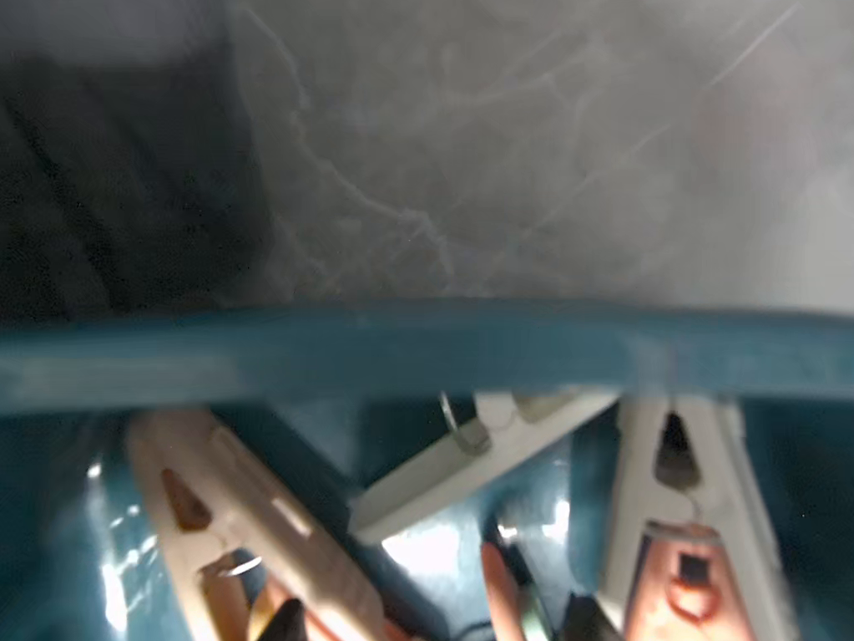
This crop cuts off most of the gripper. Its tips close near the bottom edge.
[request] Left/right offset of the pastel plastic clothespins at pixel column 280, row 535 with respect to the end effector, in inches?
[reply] left: 1 in
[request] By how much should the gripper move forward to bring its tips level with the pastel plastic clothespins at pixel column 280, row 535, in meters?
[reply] 0.01 m
